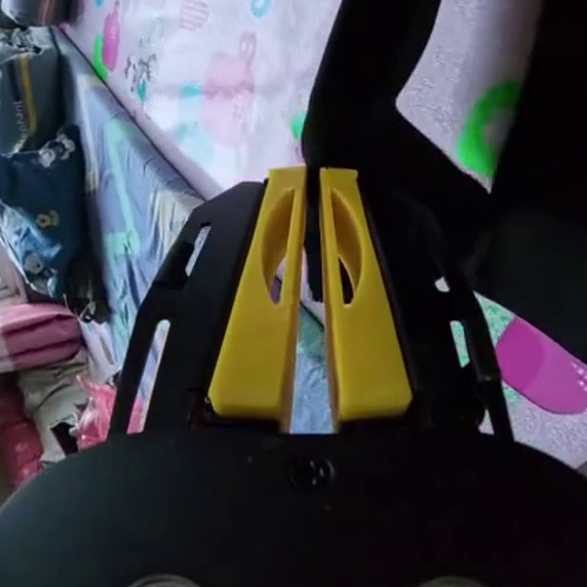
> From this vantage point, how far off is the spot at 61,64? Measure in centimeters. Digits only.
113.2
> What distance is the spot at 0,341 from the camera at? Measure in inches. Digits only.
94.1
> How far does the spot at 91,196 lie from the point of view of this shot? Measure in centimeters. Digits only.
118.3
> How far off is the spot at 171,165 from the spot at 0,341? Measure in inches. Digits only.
97.4
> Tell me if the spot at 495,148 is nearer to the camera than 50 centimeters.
Yep.
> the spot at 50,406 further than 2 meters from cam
Yep.
